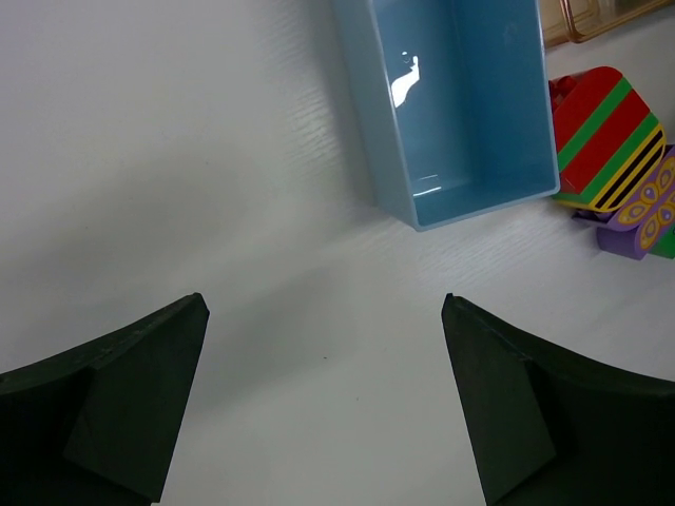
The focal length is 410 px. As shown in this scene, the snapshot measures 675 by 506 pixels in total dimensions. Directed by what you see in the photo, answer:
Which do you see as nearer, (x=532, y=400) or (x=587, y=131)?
(x=532, y=400)

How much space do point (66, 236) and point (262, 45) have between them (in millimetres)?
150

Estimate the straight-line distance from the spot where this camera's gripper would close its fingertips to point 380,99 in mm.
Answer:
98

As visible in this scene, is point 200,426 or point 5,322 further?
point 200,426

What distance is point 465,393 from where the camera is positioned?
4.87 inches

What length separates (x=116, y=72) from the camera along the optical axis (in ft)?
0.701

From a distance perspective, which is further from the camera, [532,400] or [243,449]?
[243,449]

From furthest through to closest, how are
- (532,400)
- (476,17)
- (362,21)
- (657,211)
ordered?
(657,211), (476,17), (362,21), (532,400)

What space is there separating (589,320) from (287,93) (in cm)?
26.5

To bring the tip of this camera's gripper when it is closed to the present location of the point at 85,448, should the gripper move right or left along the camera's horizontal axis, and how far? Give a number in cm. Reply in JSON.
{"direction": "left", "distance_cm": 4.4}

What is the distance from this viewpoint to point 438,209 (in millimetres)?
211

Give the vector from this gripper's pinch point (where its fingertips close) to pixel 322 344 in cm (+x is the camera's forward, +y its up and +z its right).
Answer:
(12.0, -4.1, -0.6)

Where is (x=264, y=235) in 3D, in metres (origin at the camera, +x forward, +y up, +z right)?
(0.247, 0.011, -0.046)

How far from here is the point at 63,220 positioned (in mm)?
225

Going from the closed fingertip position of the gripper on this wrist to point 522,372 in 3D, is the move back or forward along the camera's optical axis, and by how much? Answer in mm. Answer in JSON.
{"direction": "back", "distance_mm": 64}

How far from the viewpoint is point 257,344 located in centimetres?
26.1

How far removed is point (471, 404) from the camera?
118 mm

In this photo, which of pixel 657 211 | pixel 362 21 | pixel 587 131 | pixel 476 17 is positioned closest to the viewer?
pixel 362 21

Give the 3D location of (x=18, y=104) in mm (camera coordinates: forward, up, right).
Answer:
(209, 76, -165)

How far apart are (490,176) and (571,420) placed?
19.7cm

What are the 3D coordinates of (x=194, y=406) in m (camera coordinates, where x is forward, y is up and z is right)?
(0.263, -0.098, -0.094)

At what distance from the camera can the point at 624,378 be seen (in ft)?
0.234

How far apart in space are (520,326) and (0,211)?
32.7 centimetres

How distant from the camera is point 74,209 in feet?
0.737

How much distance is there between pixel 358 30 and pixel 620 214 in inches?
7.57

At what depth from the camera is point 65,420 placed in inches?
2.94

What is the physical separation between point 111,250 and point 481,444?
0.215m
